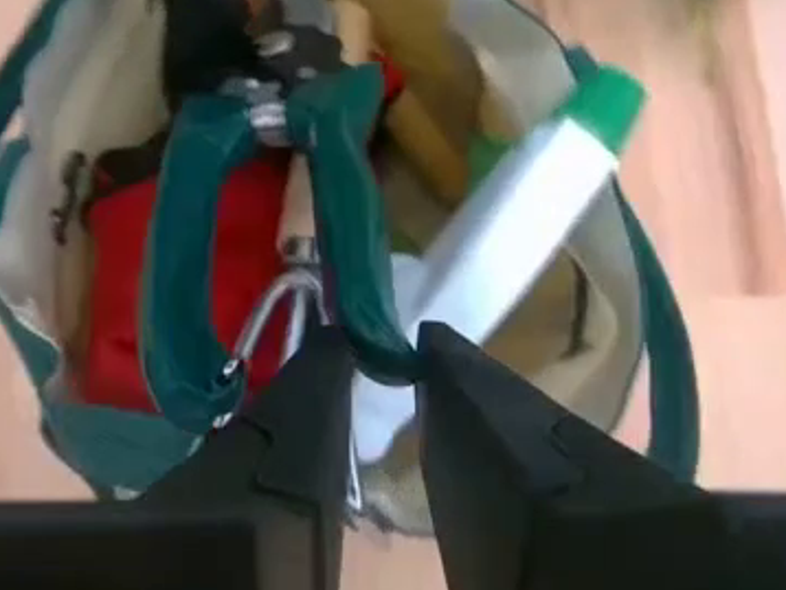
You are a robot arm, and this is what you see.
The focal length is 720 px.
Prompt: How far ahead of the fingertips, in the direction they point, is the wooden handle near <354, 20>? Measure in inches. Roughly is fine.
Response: 3 in

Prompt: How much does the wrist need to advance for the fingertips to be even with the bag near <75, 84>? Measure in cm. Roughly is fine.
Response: 8 cm

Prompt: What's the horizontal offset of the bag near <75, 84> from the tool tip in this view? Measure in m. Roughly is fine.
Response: Left 0.07 m

